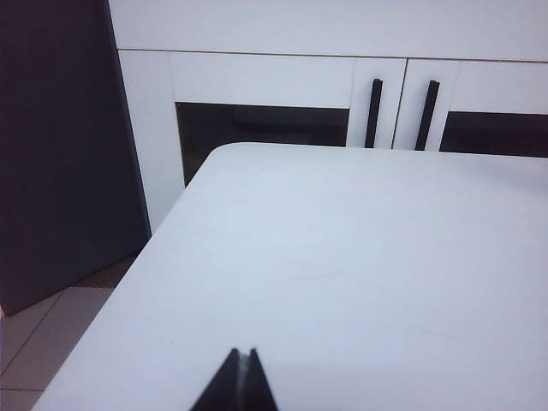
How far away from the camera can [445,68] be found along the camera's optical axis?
53.4cm

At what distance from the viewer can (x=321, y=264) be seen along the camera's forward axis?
322 mm

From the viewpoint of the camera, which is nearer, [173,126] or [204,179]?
[204,179]

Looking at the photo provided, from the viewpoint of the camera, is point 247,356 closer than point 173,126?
Yes

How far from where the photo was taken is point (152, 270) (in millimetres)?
313

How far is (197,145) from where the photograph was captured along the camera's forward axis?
62.0 centimetres

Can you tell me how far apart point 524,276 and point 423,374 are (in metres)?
0.143

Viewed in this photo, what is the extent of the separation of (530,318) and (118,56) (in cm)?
57.7

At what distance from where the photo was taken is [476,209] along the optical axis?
1.330 ft

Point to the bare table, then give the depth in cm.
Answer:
(342, 258), 32.9 cm

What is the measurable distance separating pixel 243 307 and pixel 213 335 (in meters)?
0.030

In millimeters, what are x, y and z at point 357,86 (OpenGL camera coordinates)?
(108, 171, -553)

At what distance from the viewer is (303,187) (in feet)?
1.457

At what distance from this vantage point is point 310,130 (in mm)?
594

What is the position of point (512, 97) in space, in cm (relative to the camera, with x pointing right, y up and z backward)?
(32.4, 15.3, -54.7)

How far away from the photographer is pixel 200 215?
1.271ft

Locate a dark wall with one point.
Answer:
[60,145]

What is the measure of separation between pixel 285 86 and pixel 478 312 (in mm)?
400
